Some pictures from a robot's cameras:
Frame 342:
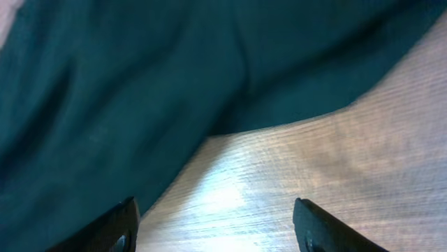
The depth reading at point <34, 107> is 25.3 cm.
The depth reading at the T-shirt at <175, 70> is 18.3 cm.
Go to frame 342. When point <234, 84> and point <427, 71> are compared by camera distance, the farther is point <234, 84>.
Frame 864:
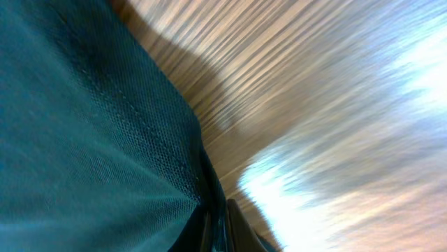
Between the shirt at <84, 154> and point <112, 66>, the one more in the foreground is point <112, 66>.
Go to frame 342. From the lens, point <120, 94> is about 20.9 cm away.
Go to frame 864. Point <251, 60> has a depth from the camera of 7.7 cm.
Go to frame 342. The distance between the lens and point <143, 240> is 21.2 cm.
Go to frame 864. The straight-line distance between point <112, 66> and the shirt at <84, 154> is 4.5 cm.
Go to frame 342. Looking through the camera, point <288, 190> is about 15.1 cm away.
